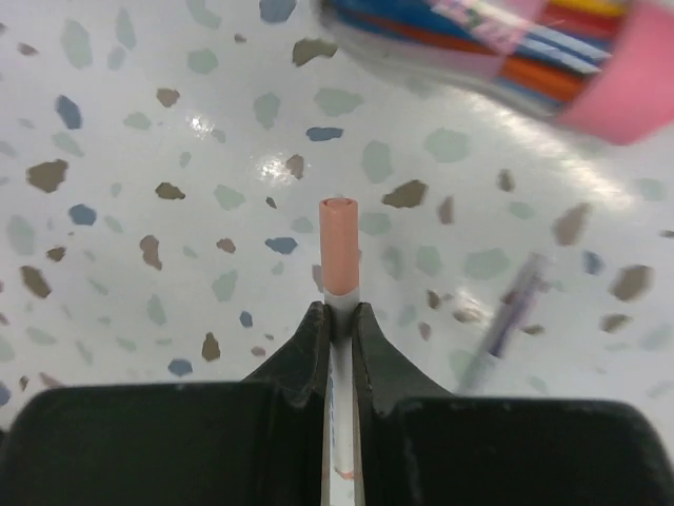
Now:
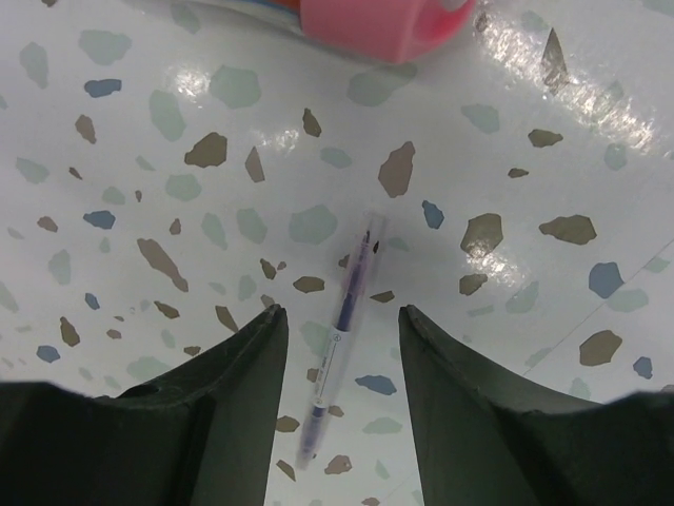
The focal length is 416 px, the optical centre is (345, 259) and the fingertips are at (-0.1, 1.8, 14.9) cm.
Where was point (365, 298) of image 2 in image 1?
[517, 330]
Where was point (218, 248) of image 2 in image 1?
[391, 278]
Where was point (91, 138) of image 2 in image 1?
[297, 174]
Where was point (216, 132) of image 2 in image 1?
[418, 180]
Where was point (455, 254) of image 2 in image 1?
[602, 296]
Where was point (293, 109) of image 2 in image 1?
[493, 168]
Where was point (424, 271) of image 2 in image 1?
[574, 309]
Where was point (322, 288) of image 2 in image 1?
[479, 319]
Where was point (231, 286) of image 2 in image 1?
[393, 313]
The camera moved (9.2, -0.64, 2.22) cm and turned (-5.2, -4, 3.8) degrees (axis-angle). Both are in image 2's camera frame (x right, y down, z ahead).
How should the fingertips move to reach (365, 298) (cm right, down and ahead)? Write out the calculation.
In image 1: (517, 330)
Lens distortion: small
With the camera's turn undone = (517, 330) rotated by (5.2, 4, -3.8) degrees = (553, 281)
Shift in x = 553 - 365 = 188 px
Pixels from centre = 553 - 345 = 208 px
Depth = (focal length · move right - pixels from centre · move ahead) / shift = (416 · 9.2 - 208 · 2.22) / 188 = (3827.2 - 461.76) / 188 = 3365.44 / 188 = 17.9 cm
Right of the camera = (x - centre x) · depth / focal length = (365 - 345) · 17.9 / 416 = 0.9 cm
Down from the camera = (y - centre y) · depth / focal length = (298 - 259) · 17.9 / 416 = 1.7 cm
From the fingertips = (right, down, depth) - fingertips = (0.9, 1.7, 17.9) - (-0.1, 1.8, 14.9) = (1.0, -0.1, 3.0) cm
Between the fingers? no
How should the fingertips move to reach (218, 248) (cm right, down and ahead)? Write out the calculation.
In image 1: (391, 278)
Lens distortion: small
With the camera's turn undone = (391, 278) rotated by (5.2, 4, -3.8) degrees = (421, 236)
Shift in x = 421 - 218 = 203 px
Pixels from centre = 421 - 345 = 76 px
Depth = (focal length · move right - pixels from centre · move ahead) / shift = (416 · 9.2 - 76 · 2.22) / 203 = (3827.2 - 168.72) / 203 = 3658.48 / 203 = 18.0 cm
Right of the camera = (x - centre x) · depth / focal length = (218 - 345) · 18.0 / 416 = -5.5 cm
Down from the camera = (y - centre y) · depth / focal length = (248 - 259) · 18.0 / 416 = -0.5 cm
From the fingertips = (right, down, depth) - fingertips = (-5.5, -0.5, 18.0) - (-0.1, 1.8, 14.9) = (-5.4, -2.3, 3.1) cm
Between the fingers? no
